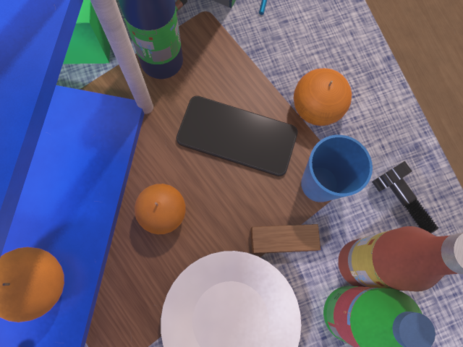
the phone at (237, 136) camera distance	54.0cm
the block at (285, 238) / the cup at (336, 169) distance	11.3cm
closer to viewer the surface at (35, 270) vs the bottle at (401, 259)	the bottle at (401, 259)
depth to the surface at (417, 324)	33.4cm
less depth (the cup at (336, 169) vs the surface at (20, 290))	the surface at (20, 290)
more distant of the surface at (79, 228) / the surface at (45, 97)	the surface at (79, 228)
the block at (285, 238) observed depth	49.8cm
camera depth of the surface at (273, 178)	53.7cm
